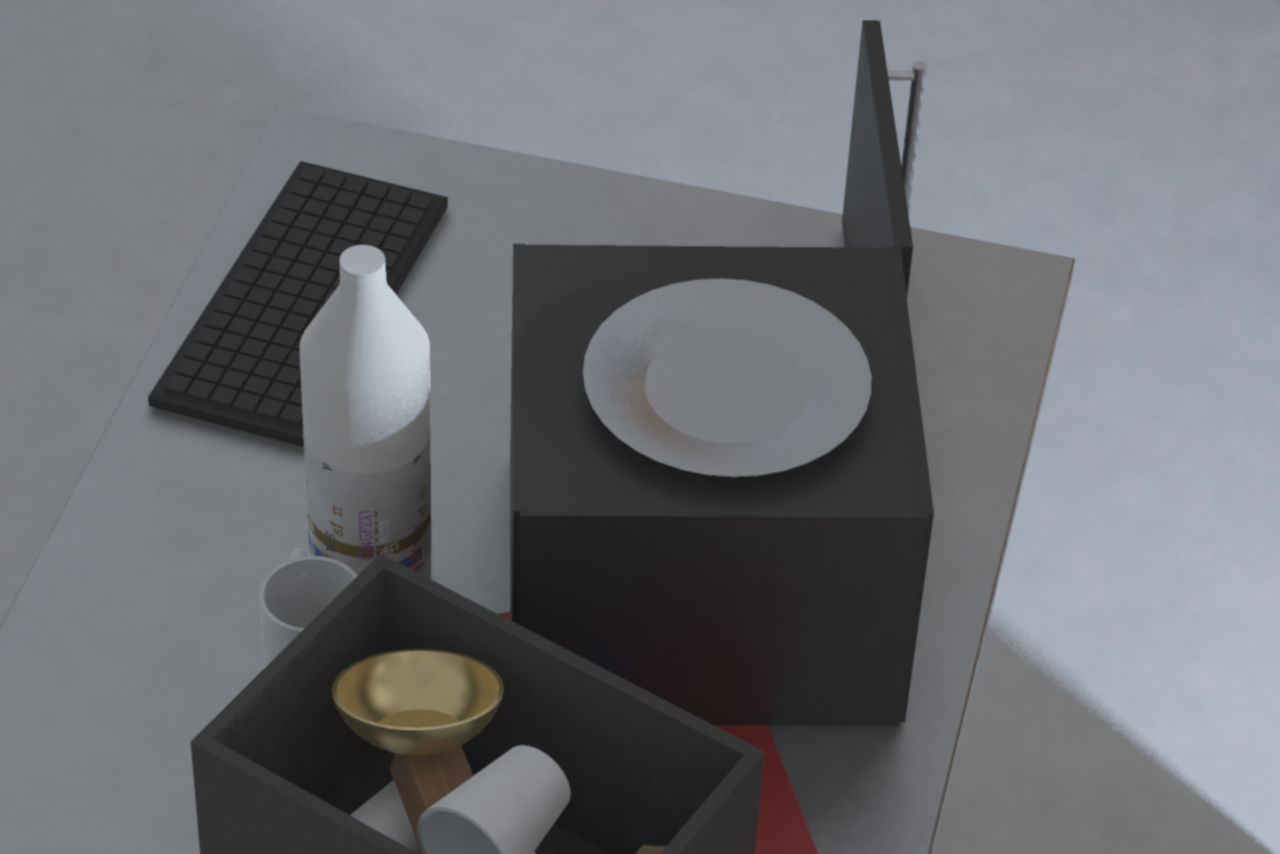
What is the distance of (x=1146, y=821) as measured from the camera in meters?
3.279

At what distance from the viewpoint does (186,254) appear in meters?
3.825

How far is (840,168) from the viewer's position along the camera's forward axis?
3.978 meters

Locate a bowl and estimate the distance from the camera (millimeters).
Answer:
(418,699), 2214 millimeters

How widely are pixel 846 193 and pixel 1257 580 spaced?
993 mm

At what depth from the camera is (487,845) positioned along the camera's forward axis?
7.002ft

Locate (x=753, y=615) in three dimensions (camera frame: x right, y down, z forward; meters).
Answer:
(0.077, 0.128, 2.286)

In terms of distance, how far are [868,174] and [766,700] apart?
45.3 centimetres

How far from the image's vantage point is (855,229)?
2658 millimetres

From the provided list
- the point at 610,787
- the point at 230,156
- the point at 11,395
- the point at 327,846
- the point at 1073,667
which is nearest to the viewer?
the point at 327,846

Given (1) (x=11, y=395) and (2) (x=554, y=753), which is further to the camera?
(1) (x=11, y=395)

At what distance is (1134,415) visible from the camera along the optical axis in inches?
145.33

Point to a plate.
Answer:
[727, 377]

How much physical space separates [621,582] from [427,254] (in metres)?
0.540

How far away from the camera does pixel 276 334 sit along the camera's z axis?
262.0 centimetres

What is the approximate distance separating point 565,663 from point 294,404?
18.70 inches

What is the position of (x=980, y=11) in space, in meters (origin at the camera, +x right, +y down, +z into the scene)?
(0.425, -0.518, 4.209)

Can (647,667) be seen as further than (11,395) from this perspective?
No

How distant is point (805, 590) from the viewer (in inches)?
89.38
